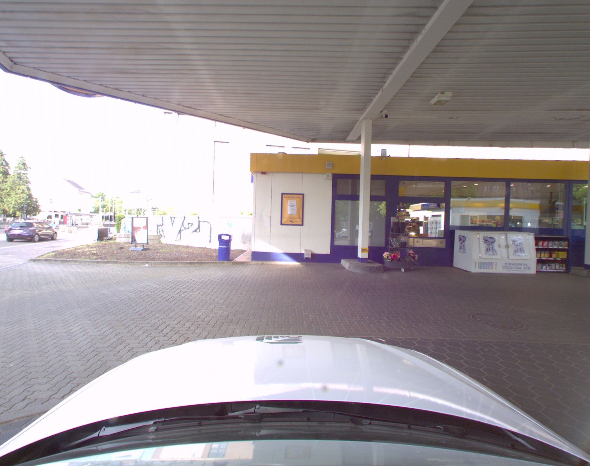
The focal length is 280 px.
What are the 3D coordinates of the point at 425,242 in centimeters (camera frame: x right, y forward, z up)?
(420, 959, -30)

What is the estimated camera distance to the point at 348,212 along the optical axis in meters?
9.50

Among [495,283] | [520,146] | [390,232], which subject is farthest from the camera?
[520,146]

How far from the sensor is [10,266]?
9.48 meters

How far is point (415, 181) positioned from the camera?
410 inches

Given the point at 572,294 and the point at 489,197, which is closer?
the point at 572,294

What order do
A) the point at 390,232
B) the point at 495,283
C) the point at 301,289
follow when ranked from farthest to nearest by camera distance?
the point at 390,232 → the point at 495,283 → the point at 301,289

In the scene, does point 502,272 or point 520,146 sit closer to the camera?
point 502,272

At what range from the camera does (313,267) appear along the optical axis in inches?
347

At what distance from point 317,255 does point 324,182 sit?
7.82 ft

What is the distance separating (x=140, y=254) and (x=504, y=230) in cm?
1308

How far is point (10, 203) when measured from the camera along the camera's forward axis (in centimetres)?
5745

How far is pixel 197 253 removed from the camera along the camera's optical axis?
38.8 feet

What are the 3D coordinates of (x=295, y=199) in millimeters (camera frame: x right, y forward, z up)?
(-18, 9356, 1104)

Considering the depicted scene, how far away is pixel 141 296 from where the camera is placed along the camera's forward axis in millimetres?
5660

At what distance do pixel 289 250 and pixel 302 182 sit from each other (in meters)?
2.25

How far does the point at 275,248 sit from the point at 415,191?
7553mm

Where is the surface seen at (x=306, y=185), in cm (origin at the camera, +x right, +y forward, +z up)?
(33, 935, 156)

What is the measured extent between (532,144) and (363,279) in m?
9.29

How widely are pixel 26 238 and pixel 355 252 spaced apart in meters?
22.5

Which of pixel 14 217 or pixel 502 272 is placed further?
pixel 14 217

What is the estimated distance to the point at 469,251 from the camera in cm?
882

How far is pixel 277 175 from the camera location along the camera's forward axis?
366 inches
